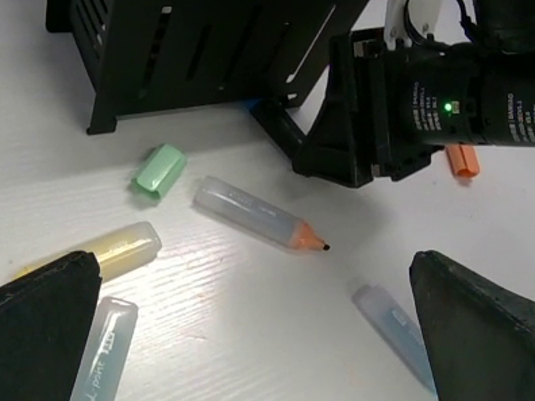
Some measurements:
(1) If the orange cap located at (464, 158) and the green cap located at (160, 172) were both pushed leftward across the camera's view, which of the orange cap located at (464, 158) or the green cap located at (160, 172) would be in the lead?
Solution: the green cap
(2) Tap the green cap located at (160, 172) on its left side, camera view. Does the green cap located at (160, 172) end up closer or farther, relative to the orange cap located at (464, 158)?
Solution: closer
